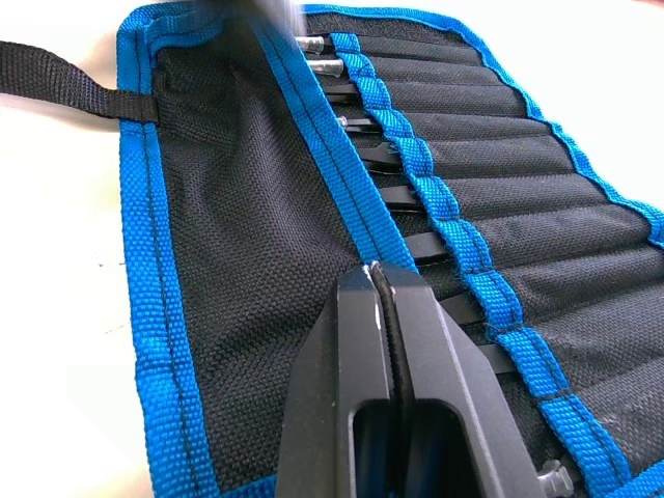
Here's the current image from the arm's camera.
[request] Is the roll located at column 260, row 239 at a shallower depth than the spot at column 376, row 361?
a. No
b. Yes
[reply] a
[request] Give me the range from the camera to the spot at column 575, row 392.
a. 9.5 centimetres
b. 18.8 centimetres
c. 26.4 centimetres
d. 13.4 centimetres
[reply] a
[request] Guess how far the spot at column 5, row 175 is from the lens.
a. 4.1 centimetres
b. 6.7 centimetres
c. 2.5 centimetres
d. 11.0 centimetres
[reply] d
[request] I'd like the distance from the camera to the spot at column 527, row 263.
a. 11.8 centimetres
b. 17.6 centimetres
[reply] a
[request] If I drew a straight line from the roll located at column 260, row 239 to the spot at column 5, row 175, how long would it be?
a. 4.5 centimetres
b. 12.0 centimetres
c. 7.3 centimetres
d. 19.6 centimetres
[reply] c
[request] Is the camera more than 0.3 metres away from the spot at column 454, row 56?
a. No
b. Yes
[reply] a
